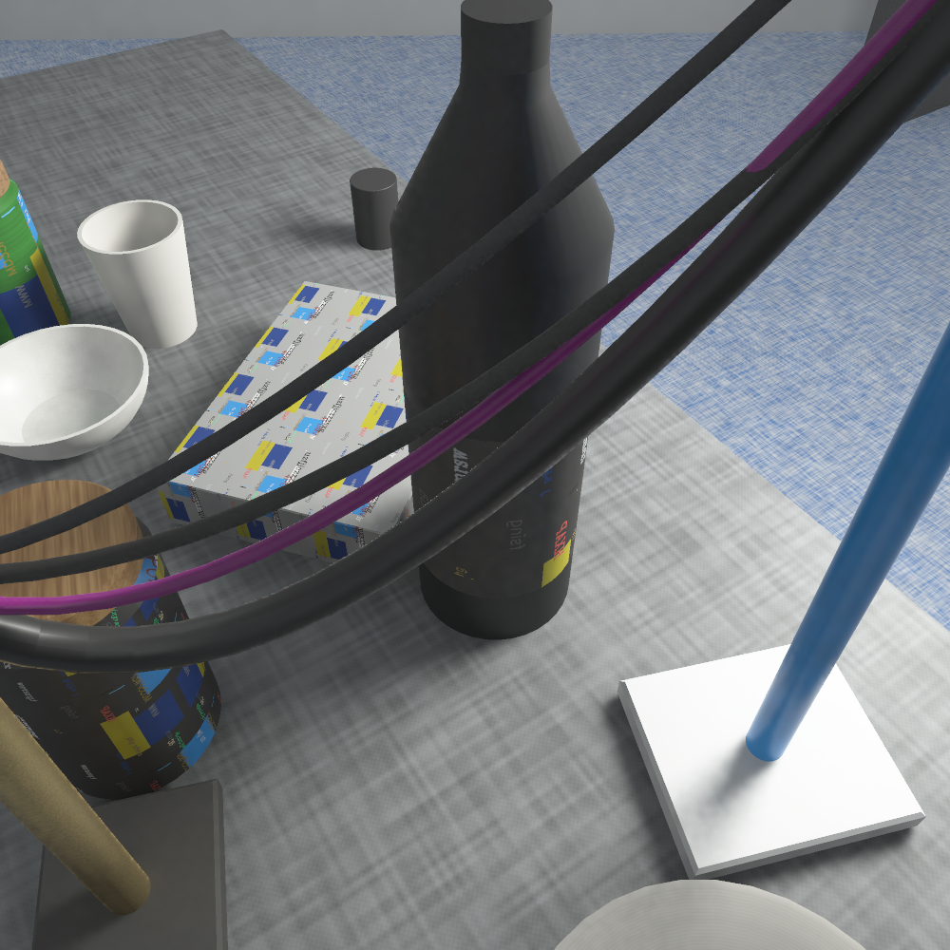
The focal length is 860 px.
Does the camera see the jar at (104, 712) from a shorter distance than the cup at (143, 273)?
=> Yep.
What's the z-distance of the bowl at (68, 389) from the camera? Give it in metres. Reply in plain English.
=> 0.615 m from the camera.
Is the separation between the bottle at (498, 311) and the camera under 0.54 m?
=> Yep.
From the camera, how far is the surface at (2, 812)? Give it in metres. Reply in plain English.
=> I'd estimate 0.414 m.
Which is closer to where the photo was taken from, the surface at (484, 605) or the surface at (907, 138)? Reply in plain English.
=> the surface at (484, 605)
The surface at (200, 895) or the surface at (721, 338), which one's closer? Reply in plain English.
=> The surface at (200, 895) is in front.
